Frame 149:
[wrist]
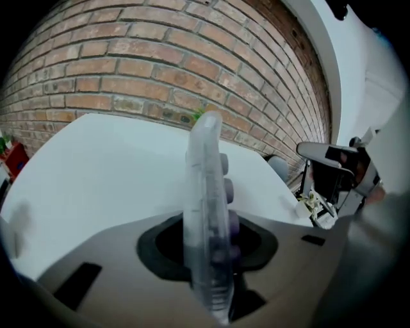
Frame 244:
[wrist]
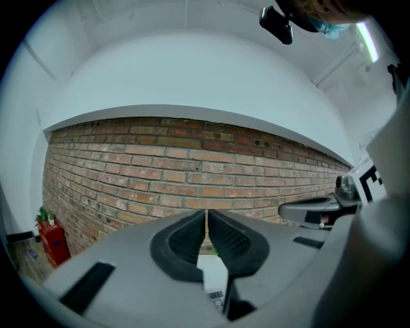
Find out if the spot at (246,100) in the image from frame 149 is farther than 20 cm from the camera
Yep
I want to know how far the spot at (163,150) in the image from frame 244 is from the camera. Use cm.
45.2 cm
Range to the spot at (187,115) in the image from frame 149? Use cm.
30.5 cm
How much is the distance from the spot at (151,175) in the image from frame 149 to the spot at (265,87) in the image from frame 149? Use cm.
48.0 cm
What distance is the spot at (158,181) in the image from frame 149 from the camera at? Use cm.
16.0 cm
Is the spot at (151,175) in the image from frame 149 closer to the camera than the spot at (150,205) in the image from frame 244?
Yep
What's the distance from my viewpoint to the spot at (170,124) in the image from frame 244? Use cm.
48.1 cm
